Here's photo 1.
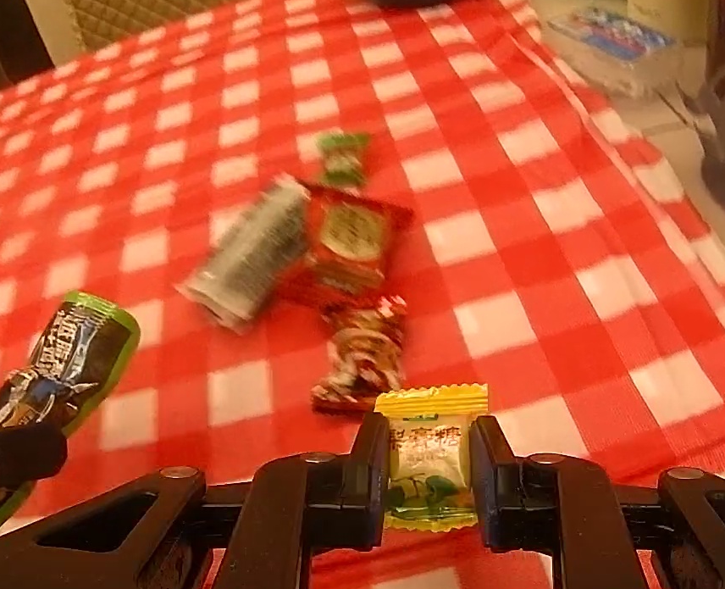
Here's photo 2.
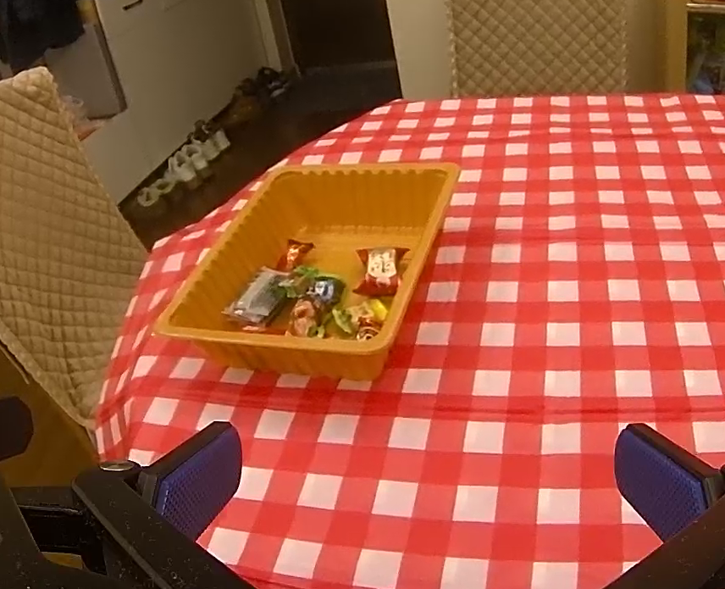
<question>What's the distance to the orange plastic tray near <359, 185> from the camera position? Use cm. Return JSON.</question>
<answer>{"result_cm": 67.7}</answer>
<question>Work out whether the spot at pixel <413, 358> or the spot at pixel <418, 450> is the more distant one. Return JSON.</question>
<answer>{"result": "spot at pixel <413, 358>"}</answer>
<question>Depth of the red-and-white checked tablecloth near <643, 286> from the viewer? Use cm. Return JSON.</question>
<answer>{"result_cm": 53.5}</answer>
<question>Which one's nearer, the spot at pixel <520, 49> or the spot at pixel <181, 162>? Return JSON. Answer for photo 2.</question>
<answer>{"result": "spot at pixel <520, 49>"}</answer>
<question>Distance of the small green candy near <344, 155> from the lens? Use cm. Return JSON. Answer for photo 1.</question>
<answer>{"result_cm": 35.3}</answer>
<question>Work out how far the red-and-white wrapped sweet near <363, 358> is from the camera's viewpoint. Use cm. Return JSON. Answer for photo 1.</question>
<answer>{"result_cm": 24.3}</answer>
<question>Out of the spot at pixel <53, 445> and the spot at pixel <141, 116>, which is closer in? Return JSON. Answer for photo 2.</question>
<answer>{"result": "spot at pixel <53, 445>"}</answer>
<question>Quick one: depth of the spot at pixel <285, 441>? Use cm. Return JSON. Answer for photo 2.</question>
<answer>{"result_cm": 48.6}</answer>
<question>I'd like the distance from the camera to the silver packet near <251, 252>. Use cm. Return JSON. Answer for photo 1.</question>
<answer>{"result_cm": 29.6}</answer>
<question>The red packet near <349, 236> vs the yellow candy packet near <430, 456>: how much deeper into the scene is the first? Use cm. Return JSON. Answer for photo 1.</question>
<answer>{"result_cm": 15.0}</answer>
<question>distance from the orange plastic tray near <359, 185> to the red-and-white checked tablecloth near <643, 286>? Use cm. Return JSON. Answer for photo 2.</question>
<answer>{"result_cm": 31.4}</answer>
